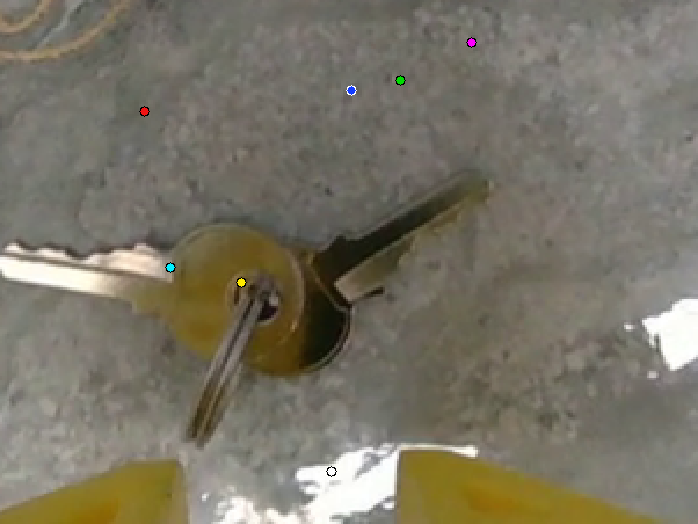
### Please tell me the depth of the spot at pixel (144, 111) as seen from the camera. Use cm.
9.3 cm

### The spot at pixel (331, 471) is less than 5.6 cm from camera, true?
no

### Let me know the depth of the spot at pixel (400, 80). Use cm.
9.1 cm

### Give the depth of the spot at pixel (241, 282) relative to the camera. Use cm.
9.8 cm

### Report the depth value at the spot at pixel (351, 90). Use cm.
9.2 cm

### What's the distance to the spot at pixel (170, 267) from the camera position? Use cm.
9.8 cm

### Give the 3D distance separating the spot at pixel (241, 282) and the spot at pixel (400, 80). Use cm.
2.5 cm

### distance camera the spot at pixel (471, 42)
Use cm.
9.0 cm

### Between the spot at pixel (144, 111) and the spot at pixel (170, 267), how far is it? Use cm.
1.6 cm

